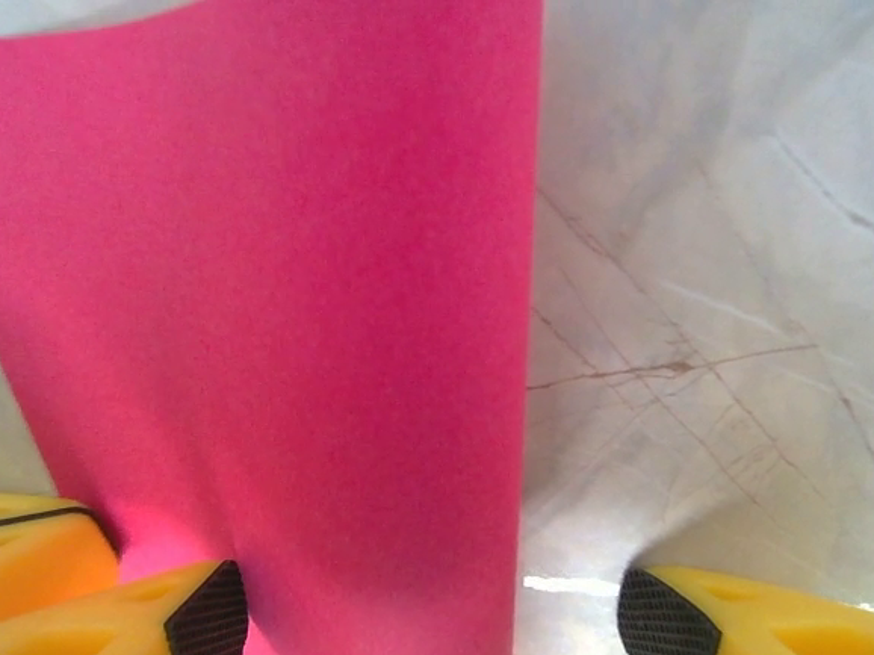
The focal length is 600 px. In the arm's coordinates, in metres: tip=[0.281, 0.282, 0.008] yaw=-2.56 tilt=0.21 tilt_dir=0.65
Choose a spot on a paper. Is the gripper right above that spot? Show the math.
Paper: at (288, 335)
Spot straight below the gripper: (439, 588)
Offset right in the picture ≈ -0.020 m
Offset up in the picture ≈ 0.041 m
Picture right, in the arm's axes = (cos(yaw), sin(yaw)) = (cos(-2.56), sin(-2.56)) = (-0.836, -0.549)
Picture up, in the arm's axes = (-sin(yaw), cos(yaw)) = (0.549, -0.836)
Move = offset right · picture right + offset up · picture up = -0.020 · (-0.836, -0.549) + 0.041 · (0.549, -0.836) = (0.039, -0.023) m
Target = tip + move = (0.281, 0.282) + (0.039, -0.023) = (0.320, 0.259) m
Length of the move = √(0.039² + (-0.023)²) = 0.045 m
Lined up (within 0.02 m)? 0.045 ≥ 0.02, so no
